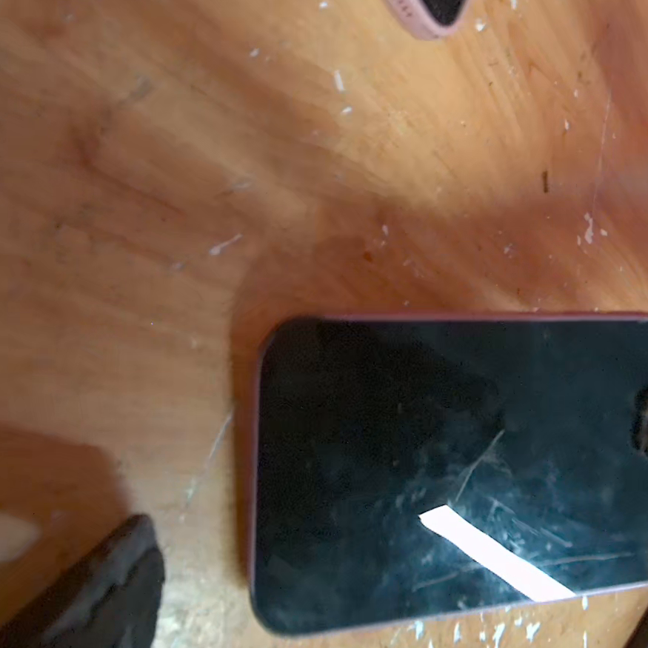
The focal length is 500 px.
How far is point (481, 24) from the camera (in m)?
0.18
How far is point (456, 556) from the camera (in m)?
0.13
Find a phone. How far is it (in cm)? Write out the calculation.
Position in the image: (409, 415)
Edges: (505, 316), (510, 603)
Apparent size = √((510 - 505)² + (603 - 316)²) = 287 px
Physical size ≈ 7.3 cm
Depth = focal length · physical size / apparent size = 500 · 7.3 / 287 = 12.7 cm
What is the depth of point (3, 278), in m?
0.08
